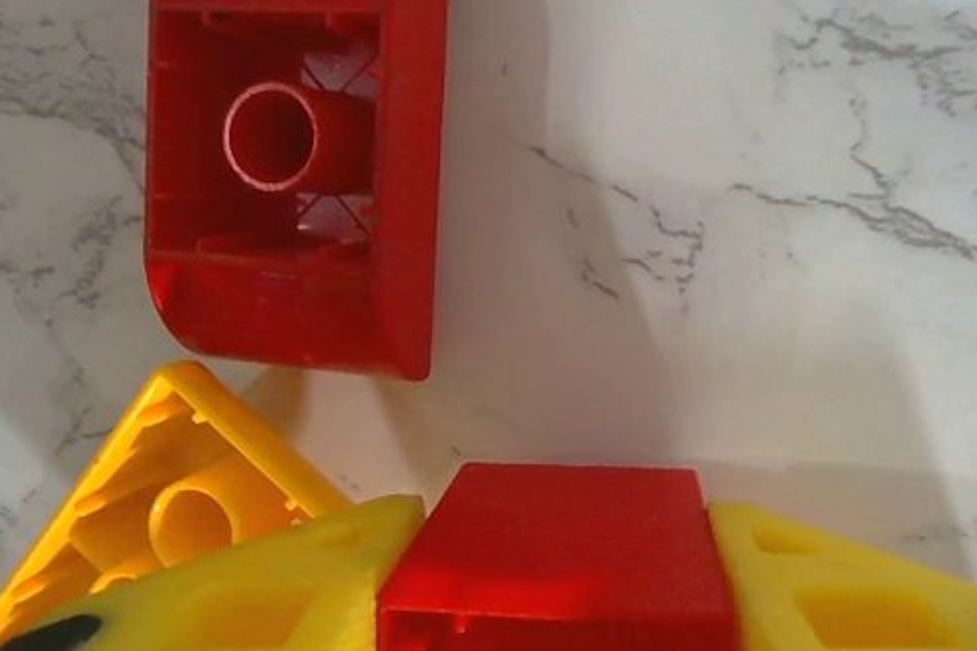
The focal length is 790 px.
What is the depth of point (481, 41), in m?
0.111
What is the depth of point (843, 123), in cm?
10.2
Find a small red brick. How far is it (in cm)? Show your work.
Position in the image: (557, 573)
Edges: (384, 588), (730, 588)
Span in the image = 730 - 384 = 346 px
Actual span ≈ 3.2 cm
Depth = focal length × actual span / span in the image = 790 × 3.2 / 346 = 7.3 cm
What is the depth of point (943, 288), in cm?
10.1
